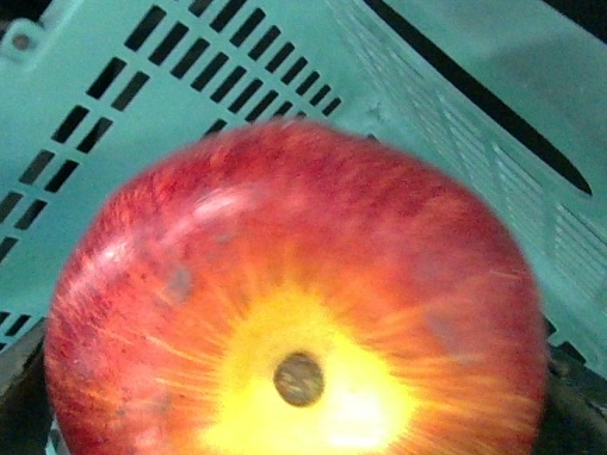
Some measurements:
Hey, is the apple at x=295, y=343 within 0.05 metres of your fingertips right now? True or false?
true
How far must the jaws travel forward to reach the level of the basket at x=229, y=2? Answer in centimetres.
22.3 centimetres
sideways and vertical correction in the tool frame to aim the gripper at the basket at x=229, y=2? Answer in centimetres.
1.1 centimetres to the left, then 2.3 centimetres up
